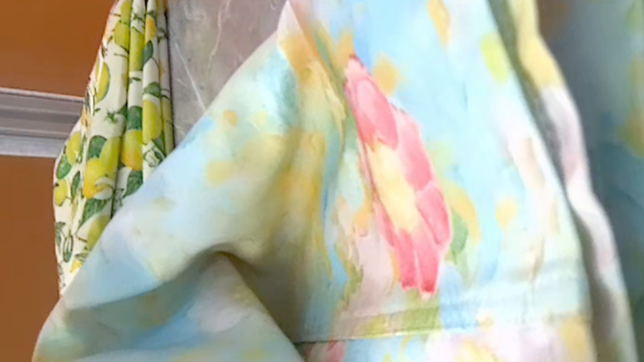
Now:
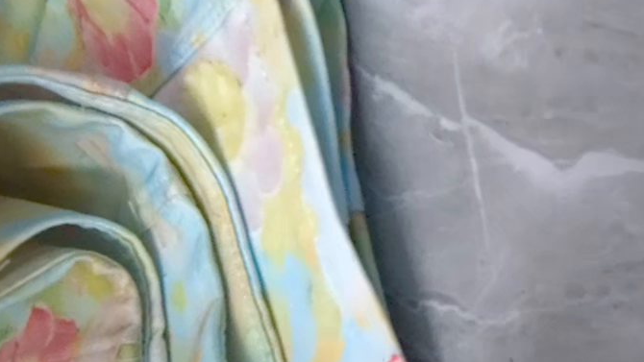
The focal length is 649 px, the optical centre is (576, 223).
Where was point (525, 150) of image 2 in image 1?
out of view
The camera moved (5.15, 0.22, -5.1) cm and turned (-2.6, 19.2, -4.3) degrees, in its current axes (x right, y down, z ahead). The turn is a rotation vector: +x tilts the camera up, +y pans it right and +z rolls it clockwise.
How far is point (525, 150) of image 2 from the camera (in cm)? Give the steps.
In image 1: out of view, so can't triangulate
Estimated depth ≈ 12.4 cm
